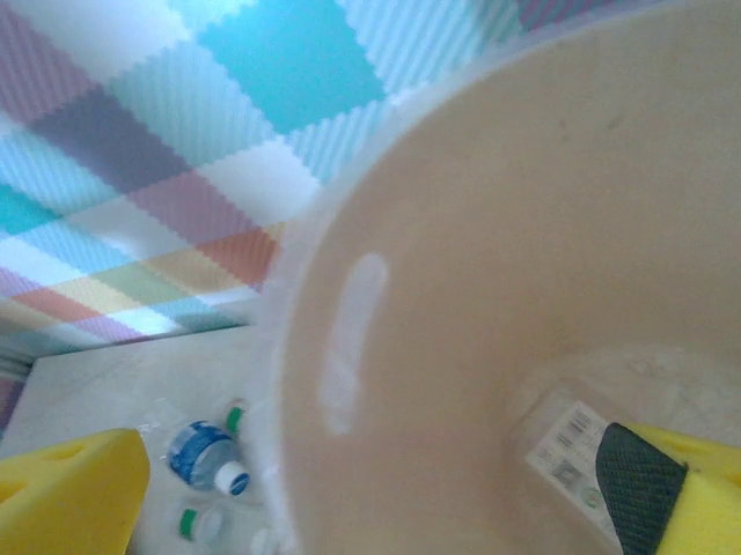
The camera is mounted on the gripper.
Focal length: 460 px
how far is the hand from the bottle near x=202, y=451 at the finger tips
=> 17.5 in
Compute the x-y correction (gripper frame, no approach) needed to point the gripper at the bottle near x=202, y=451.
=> 6.9 in left and 11.9 in down
